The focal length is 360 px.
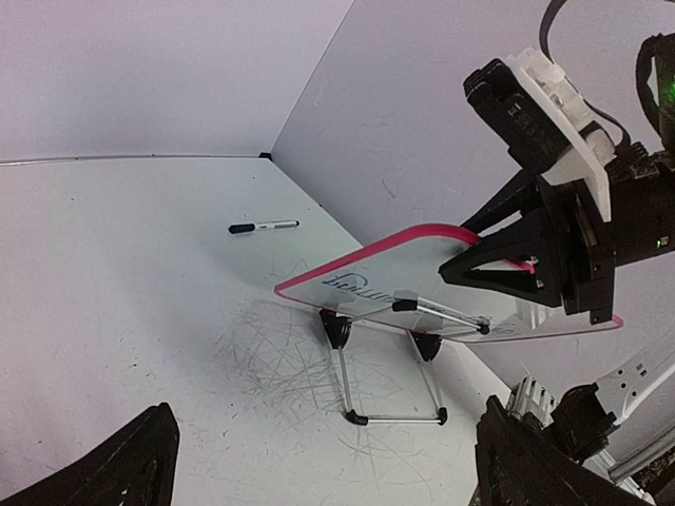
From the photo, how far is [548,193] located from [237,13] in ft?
1.878

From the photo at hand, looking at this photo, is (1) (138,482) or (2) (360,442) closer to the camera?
(1) (138,482)

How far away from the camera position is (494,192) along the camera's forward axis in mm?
569

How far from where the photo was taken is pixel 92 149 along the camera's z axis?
496mm

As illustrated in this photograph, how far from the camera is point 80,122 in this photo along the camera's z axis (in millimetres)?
450

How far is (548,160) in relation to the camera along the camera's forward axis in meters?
0.141

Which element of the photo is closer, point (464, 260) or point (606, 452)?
point (464, 260)

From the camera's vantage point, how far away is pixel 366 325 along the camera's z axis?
0.505m

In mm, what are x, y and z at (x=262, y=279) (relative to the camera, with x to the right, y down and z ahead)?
(-88, 44, 471)

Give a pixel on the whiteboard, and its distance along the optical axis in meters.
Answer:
[401,269], 0.267 meters

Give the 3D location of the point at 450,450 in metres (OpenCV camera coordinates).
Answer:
(0.154, 0.256, 0.384)

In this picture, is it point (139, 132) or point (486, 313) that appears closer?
point (486, 313)

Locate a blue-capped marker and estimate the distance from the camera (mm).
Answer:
(264, 227), 567 mm

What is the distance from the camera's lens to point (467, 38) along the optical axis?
540 millimetres

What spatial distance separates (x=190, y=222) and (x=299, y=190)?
1.003 feet

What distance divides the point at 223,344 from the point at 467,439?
34.2cm

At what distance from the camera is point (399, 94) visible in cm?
63.9

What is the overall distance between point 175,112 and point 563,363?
0.829 meters

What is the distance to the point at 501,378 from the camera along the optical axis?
0.577m
